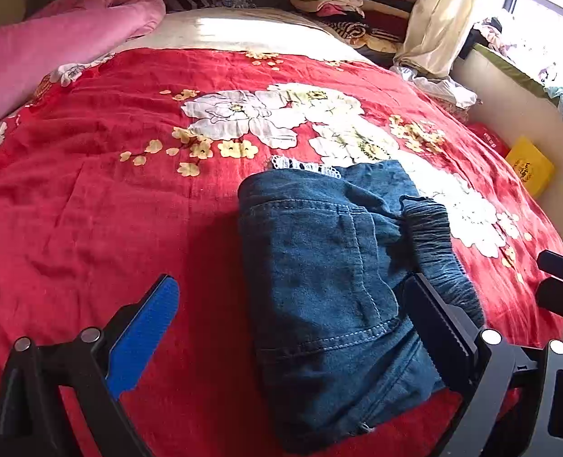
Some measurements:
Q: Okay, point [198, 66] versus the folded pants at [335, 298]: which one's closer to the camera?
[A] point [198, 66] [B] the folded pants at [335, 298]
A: B
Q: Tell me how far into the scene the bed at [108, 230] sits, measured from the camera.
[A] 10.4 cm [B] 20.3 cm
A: B
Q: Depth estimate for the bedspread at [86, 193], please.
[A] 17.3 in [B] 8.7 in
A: B
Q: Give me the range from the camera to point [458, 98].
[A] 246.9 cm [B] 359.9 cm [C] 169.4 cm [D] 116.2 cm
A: D
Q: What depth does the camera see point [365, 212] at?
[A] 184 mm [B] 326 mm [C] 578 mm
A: A
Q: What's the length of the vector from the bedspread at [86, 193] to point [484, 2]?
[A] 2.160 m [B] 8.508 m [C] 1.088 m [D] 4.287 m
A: A
